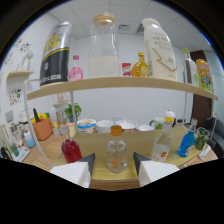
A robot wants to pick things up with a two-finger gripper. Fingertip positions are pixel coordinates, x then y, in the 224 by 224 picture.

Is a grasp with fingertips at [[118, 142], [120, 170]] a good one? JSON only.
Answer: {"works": false, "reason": "finger_hits_object"}

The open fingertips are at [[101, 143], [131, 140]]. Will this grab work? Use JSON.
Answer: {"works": true}

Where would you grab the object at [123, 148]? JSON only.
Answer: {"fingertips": [[99, 144], [134, 143]]}

